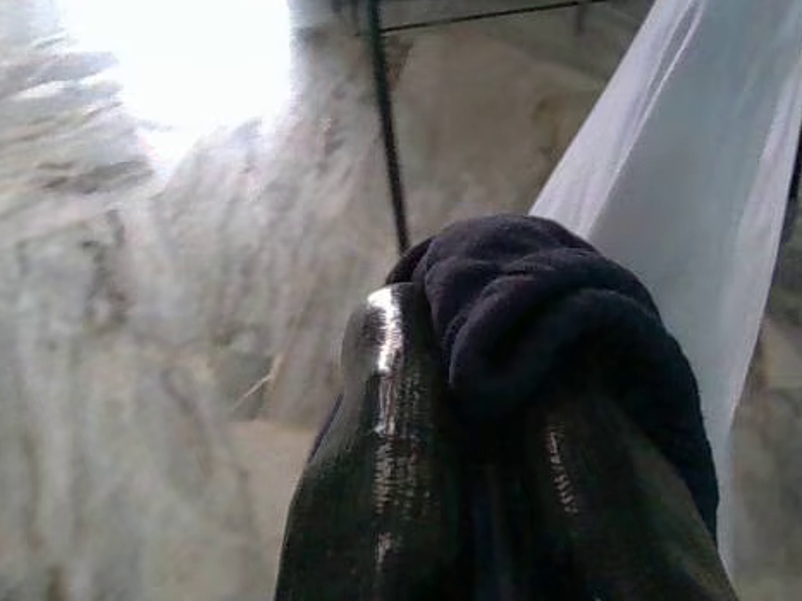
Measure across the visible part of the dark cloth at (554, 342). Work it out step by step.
Actual span ≈ 4.3 cm
Edge pixels: (397, 269), (699, 410)
Apparent span = √((699 - 397)² + (410 - 269)²) = 333 px
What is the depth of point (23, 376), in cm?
86.5
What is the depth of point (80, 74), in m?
1.239
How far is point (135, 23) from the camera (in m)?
1.330
